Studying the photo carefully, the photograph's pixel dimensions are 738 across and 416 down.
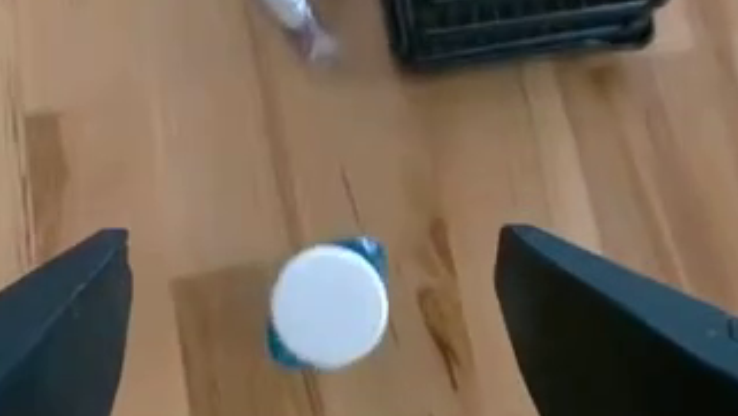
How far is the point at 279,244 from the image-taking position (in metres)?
0.234

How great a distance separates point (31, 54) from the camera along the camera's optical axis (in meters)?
0.241

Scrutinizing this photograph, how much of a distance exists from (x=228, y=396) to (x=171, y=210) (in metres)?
0.060

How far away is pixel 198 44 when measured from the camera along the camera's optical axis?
0.242 meters

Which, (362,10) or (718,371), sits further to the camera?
(362,10)

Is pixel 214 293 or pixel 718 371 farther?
pixel 214 293

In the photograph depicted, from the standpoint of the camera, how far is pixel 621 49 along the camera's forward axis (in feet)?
0.797

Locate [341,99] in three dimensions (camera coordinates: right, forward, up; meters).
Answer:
(-0.010, 0.240, 0.035)

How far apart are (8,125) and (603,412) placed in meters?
0.217

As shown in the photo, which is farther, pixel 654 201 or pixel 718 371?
pixel 654 201

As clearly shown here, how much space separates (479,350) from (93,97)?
0.483 ft

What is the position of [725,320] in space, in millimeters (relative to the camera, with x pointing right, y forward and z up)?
(35, 82, -11)

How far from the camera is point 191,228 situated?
9.24 inches

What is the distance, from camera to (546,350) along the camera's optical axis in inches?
3.86

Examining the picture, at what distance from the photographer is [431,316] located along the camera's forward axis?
0.234 meters

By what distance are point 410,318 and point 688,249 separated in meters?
0.084

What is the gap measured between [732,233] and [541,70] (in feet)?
0.237

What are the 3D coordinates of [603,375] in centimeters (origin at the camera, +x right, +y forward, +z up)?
(2.5, 8.7, -1.8)

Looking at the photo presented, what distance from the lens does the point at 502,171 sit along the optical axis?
239mm

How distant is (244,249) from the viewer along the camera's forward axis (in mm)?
234

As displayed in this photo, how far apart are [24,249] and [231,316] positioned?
72mm
